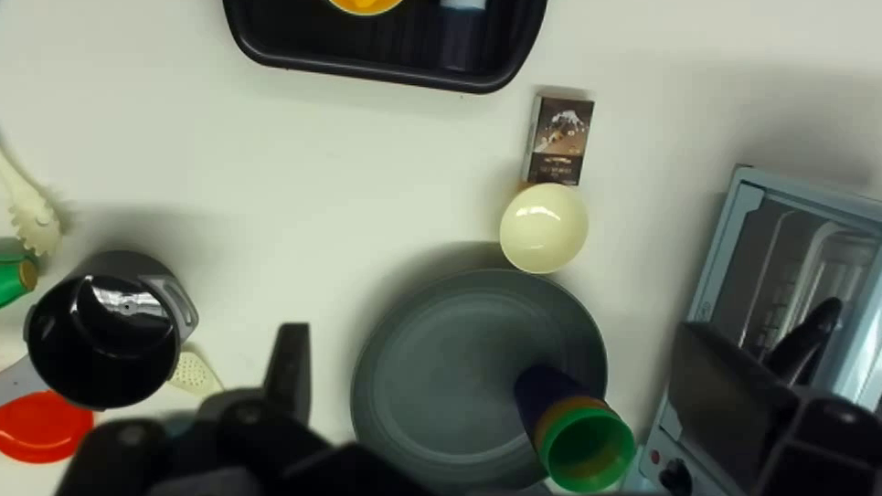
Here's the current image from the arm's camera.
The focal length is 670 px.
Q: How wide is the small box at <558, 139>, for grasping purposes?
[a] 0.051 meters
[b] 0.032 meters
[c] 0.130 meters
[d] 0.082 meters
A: a
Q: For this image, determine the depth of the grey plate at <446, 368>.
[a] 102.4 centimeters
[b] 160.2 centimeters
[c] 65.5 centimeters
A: c
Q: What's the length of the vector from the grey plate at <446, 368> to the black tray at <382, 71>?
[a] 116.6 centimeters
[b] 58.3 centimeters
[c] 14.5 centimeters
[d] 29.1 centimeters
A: d
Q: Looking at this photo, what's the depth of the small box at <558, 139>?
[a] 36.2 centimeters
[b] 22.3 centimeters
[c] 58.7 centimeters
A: c
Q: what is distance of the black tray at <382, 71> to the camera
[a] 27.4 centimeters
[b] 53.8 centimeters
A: b
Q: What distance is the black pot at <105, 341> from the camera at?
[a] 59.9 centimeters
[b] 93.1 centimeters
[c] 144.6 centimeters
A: a
